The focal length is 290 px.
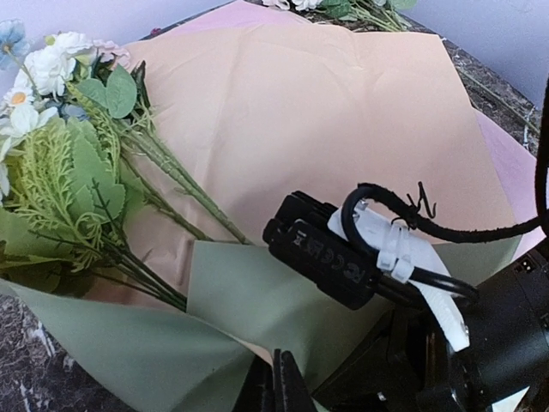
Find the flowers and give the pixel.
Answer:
[60, 129]

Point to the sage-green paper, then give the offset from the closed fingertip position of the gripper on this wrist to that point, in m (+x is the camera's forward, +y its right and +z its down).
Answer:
(258, 300), offset (0.087, -0.008, 0.005)

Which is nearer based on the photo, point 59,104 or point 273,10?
point 59,104

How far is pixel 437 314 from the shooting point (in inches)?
3.57

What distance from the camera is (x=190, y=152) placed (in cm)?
25.2

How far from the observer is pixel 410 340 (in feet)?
0.35

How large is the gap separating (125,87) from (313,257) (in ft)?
0.69

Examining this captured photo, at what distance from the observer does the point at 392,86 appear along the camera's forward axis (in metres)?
0.28

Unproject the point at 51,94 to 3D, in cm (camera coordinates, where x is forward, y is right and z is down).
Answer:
(20.7, -20.0, -10.4)

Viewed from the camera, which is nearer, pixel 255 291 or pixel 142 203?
pixel 255 291

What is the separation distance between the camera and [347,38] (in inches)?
12.87

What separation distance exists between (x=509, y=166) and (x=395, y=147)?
0.438 ft

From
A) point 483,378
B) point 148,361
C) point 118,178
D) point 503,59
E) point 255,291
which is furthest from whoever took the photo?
point 503,59

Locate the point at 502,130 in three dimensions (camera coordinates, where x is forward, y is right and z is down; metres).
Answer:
(0.246, 0.261, -0.086)

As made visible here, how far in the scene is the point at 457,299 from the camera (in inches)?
3.78

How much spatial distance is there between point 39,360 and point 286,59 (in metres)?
0.39

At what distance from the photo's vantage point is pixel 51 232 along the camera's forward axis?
0.18m

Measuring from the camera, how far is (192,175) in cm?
23.9

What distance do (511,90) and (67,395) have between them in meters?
0.61
